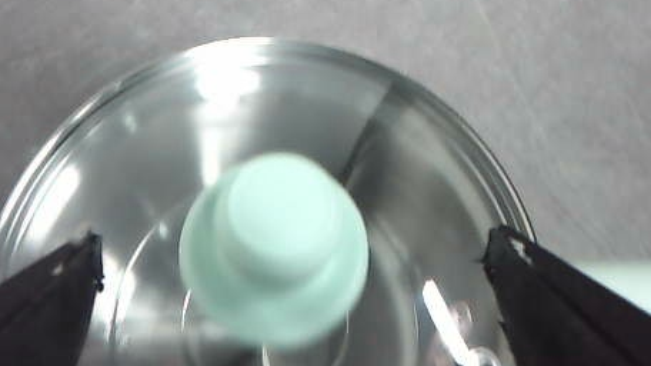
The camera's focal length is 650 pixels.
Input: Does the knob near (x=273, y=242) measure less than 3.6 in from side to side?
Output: yes
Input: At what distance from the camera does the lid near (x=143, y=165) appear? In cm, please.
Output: 21.6 cm
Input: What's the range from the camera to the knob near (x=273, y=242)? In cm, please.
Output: 14.9 cm
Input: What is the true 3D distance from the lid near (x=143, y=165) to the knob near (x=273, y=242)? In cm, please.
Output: 8.1 cm
